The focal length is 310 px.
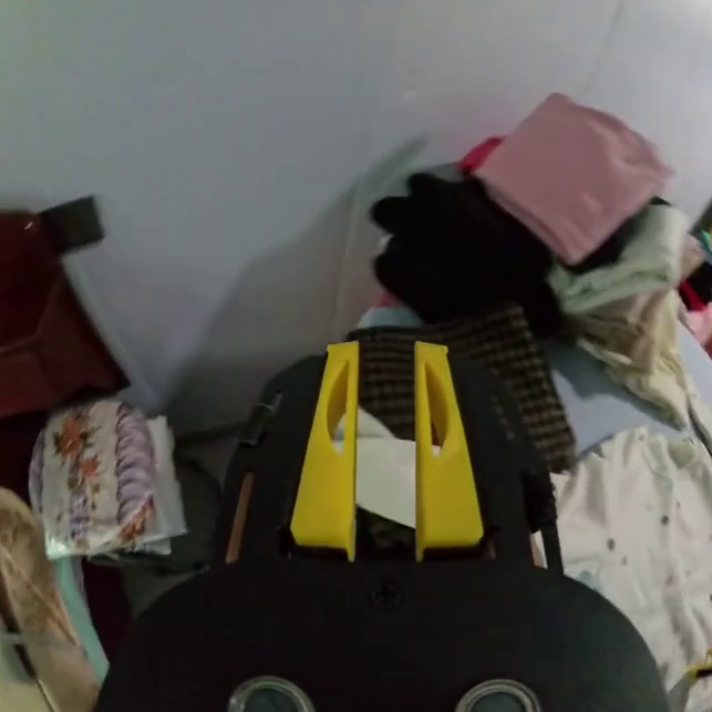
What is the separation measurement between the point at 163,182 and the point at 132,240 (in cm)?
14.6

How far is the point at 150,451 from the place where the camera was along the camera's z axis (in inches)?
24.37

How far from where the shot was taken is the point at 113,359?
70.6 cm

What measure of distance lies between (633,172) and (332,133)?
0.545 m

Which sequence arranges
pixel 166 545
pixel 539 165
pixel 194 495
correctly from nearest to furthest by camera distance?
pixel 539 165
pixel 166 545
pixel 194 495

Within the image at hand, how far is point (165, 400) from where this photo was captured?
0.970 meters

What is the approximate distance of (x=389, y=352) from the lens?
1.447 ft

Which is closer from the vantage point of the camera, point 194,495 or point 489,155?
point 489,155

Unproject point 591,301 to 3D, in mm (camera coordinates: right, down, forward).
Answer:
(414, -96, 448)

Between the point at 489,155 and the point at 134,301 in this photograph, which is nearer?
the point at 489,155

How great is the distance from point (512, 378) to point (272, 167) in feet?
1.881

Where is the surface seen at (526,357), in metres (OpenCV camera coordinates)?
(0.241, 0.002, 0.401)

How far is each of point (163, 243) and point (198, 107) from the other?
28.7 cm

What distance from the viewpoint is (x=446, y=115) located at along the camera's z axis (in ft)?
1.748

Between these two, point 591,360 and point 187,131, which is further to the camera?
point 591,360

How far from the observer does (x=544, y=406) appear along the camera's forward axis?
37.3 cm

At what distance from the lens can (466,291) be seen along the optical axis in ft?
1.626

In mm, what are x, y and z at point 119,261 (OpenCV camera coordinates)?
(-522, -200, 556)

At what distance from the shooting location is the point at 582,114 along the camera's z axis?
0.352m

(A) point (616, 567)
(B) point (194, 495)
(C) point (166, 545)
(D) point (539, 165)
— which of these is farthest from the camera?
(B) point (194, 495)

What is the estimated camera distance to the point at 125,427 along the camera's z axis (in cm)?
61.6

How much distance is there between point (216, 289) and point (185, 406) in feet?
1.787

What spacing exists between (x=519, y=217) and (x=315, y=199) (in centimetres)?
42.0
